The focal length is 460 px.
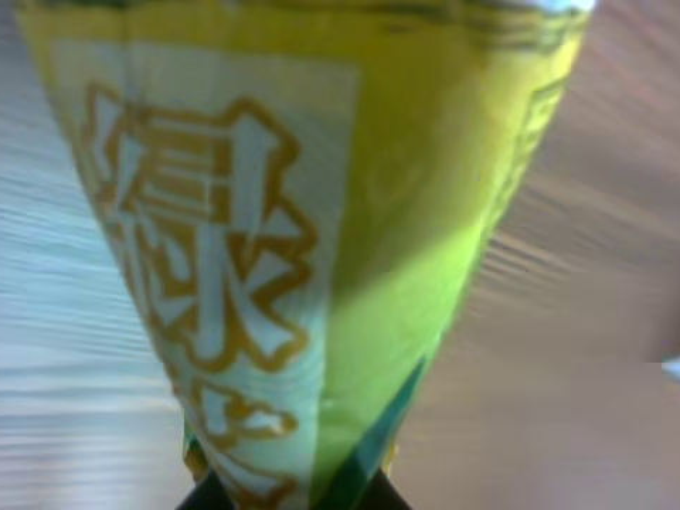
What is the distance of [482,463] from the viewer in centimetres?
26.0

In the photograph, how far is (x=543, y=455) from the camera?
27.6 cm

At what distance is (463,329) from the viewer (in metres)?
0.18

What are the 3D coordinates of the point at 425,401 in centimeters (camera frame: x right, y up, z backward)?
(3.7, -6.4, -20.6)

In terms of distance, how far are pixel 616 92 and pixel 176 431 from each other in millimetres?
182

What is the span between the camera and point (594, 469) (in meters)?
0.31

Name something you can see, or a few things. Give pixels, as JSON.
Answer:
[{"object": "green packet", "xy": [269, 213]}]

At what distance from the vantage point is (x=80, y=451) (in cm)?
15.6

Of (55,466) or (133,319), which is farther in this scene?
(55,466)

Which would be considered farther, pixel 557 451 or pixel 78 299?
pixel 557 451

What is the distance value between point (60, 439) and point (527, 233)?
0.18 m

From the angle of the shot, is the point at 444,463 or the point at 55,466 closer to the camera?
the point at 55,466

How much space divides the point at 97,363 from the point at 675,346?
269mm

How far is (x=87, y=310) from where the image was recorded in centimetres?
12.4

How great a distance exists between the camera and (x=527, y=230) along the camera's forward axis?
16.3 centimetres

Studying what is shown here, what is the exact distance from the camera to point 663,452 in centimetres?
33.0

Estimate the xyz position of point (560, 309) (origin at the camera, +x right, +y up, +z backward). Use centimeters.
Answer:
(9.0, -2.2, -19.7)

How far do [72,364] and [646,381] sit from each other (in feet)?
0.91
